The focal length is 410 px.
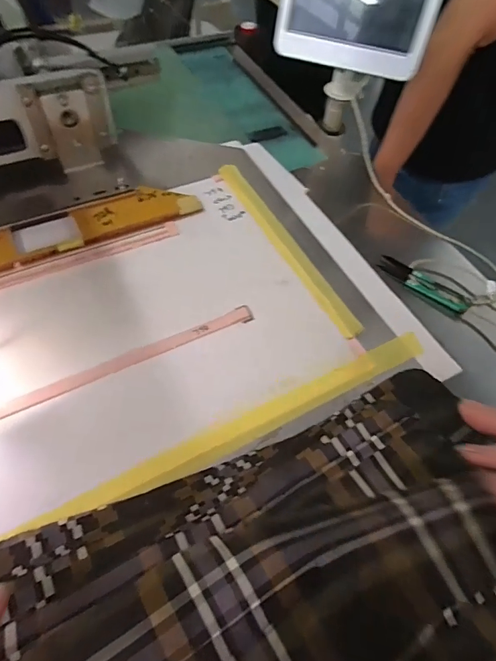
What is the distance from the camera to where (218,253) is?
1.484ft

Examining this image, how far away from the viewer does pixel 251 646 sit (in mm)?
242

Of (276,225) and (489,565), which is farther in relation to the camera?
(276,225)

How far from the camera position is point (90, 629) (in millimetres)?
233

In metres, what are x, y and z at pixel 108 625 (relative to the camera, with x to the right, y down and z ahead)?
(-0.081, 0.171, 0.235)

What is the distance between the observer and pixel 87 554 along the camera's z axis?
28.3 centimetres

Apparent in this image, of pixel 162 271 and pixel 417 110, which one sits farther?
pixel 417 110

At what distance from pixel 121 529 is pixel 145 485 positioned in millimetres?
34

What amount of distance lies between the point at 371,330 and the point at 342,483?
167 mm

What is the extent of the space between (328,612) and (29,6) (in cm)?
236.7

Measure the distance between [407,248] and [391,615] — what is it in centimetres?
63.1

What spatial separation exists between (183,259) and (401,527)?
1.059 feet

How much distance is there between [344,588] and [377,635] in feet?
0.113

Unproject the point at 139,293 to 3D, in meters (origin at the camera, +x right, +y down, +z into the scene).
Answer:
(-0.113, -0.038, 0.420)

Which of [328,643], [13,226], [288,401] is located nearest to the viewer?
[328,643]

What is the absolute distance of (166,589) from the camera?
251 mm

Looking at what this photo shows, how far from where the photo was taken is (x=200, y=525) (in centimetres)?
29.2

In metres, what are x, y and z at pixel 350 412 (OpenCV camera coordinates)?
(0.088, 0.071, 0.350)

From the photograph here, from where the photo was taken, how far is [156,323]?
414mm

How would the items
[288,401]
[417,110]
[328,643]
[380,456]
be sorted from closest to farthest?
[328,643]
[380,456]
[288,401]
[417,110]

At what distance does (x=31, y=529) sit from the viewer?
0.956 feet

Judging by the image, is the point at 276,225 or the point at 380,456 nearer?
the point at 380,456

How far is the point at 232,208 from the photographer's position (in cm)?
48.5
